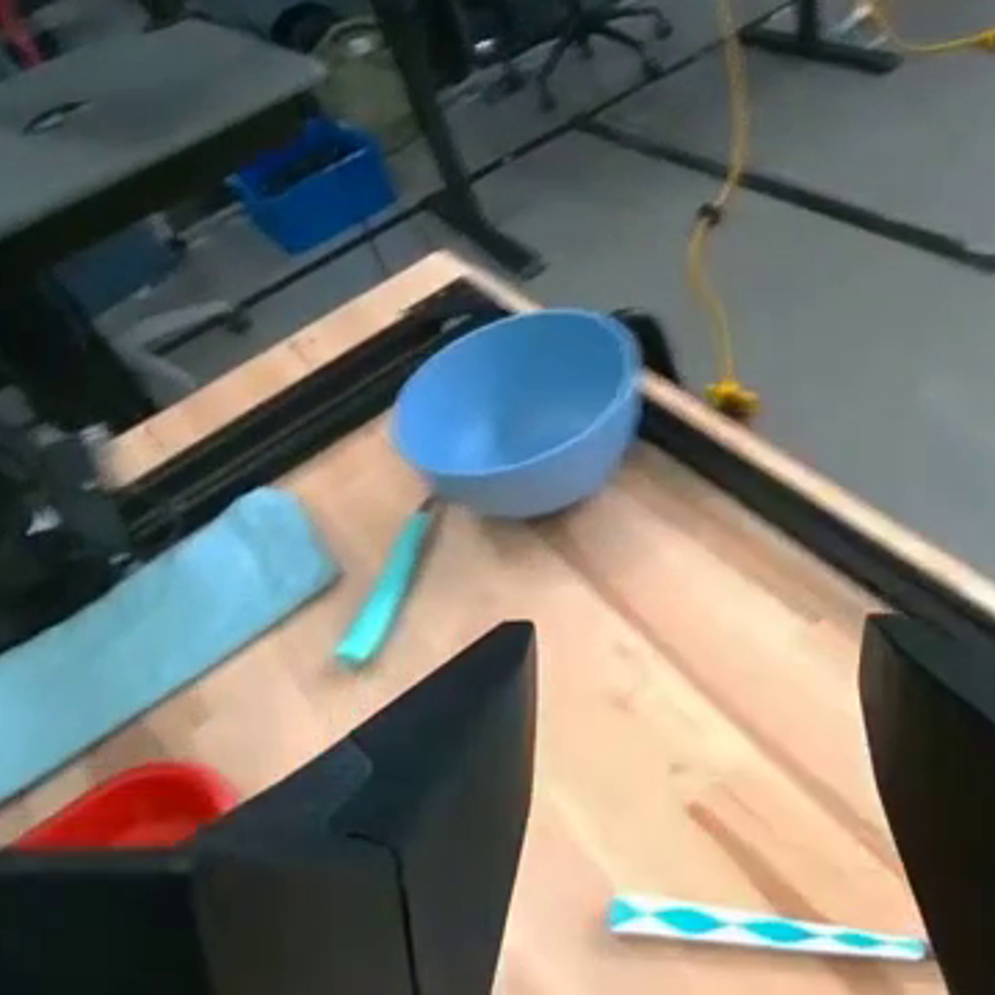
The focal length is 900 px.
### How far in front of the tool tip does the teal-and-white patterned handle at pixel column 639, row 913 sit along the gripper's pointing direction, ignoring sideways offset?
approximately 7.2 inches

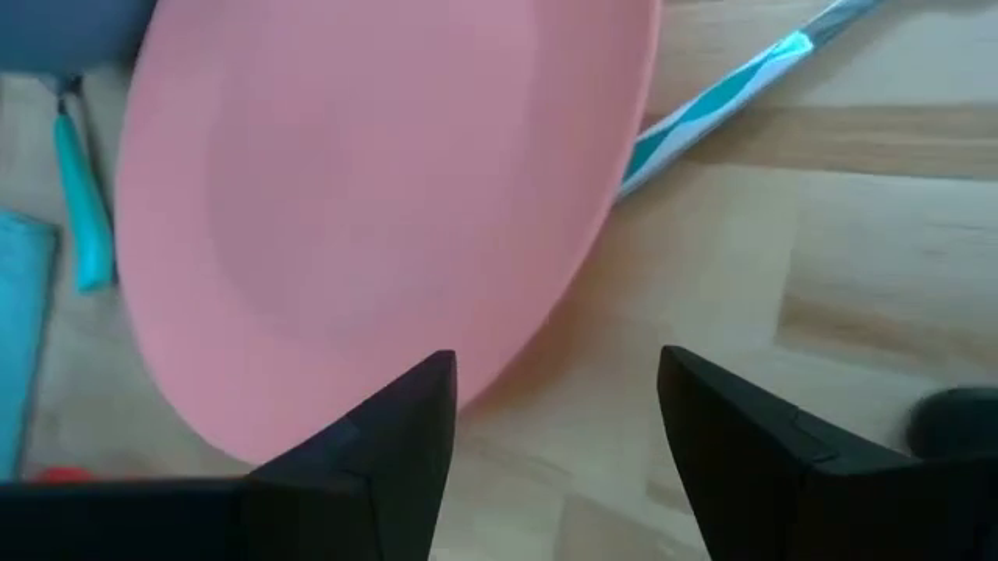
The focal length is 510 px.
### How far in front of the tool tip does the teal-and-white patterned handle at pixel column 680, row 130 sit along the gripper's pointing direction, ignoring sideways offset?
approximately 1.5 inches

